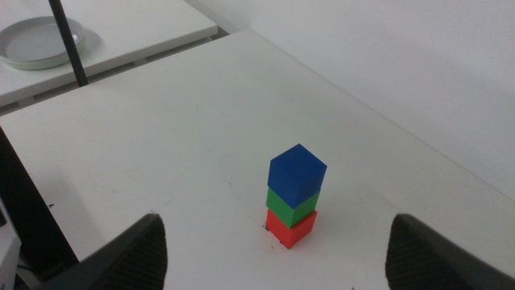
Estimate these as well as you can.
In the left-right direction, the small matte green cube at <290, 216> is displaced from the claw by 3 cm to the right.
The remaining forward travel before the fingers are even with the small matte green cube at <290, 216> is 31 cm.
